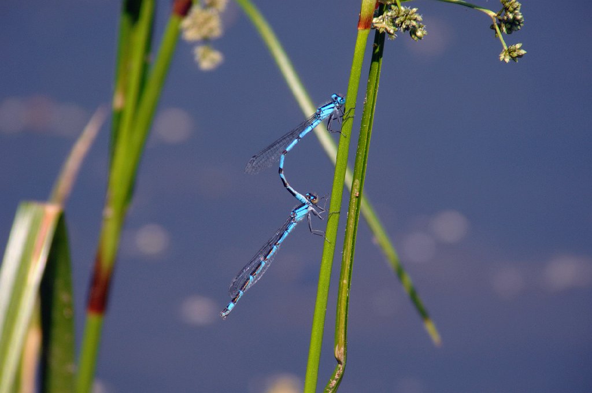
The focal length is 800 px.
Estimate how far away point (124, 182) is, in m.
0.117
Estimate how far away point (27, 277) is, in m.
0.106
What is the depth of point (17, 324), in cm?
10.4
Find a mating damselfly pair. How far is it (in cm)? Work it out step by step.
Position in the image: (296, 213)
Opposite edges: (224, 318), (334, 94)
Size in the image = √((334 - 224)² + (318 - 94)²) = 250 px
Actual size ≈ 5.4 cm
Depth = focal length × actual size / size in the image = 800 × 5.4 / 250 = 17.3 cm
